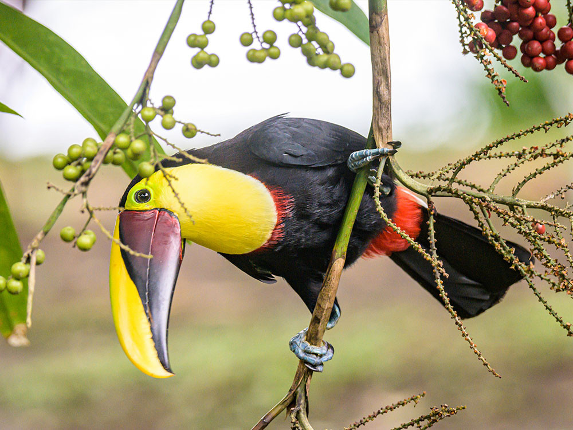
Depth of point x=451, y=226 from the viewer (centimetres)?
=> Its depth is about 86.6 cm.
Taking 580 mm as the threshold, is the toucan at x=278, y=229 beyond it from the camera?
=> Yes.
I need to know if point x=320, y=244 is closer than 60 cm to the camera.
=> No.
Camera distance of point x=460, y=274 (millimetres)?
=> It's roughly 889 mm from the lens.
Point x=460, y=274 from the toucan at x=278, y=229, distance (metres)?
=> That's roughly 0.222 m.
